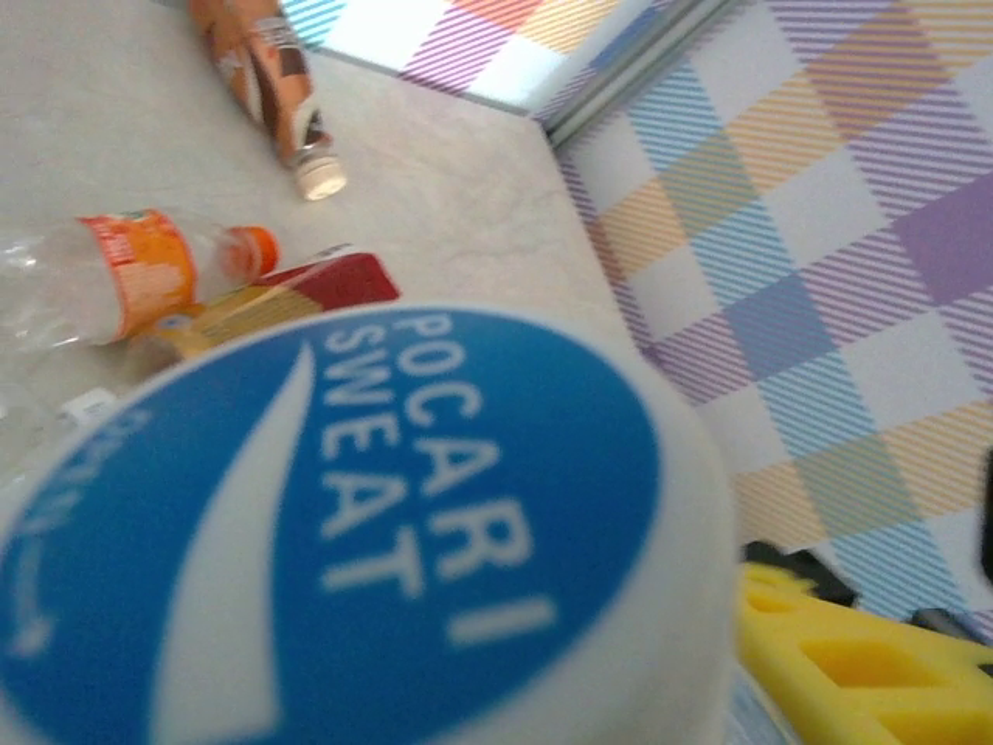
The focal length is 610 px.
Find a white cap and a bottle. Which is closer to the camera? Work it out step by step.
White cap: at (318, 177), depth ≈ 41.9 cm
Bottle: at (87, 280), depth ≈ 26.3 cm
Comparison: 26.3 < 41.9
Closer: bottle
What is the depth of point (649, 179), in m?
0.715
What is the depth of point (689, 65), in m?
0.667
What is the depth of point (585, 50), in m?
0.662
